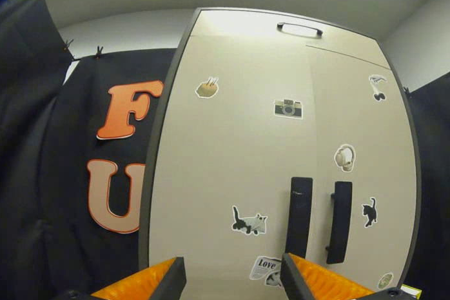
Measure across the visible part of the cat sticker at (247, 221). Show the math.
Actual span ≈ 4.8 cm
Edge pixels: (234, 218), (266, 227)
Span in the image = √((266 − 234)² + (227 − 218)²) = 33 px
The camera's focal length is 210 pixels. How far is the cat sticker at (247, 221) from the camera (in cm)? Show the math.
Distance from the camera = focal length × actual span / span in the image = 210 × 4.8 / 33 = 30.5 cm
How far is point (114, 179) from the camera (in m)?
0.701
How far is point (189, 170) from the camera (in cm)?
30.3
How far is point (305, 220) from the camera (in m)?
0.247
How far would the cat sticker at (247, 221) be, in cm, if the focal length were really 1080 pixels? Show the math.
Distance from the camera = focal length × actual span / span in the image = 1080 × 4.8 / 33 = 157.1 cm
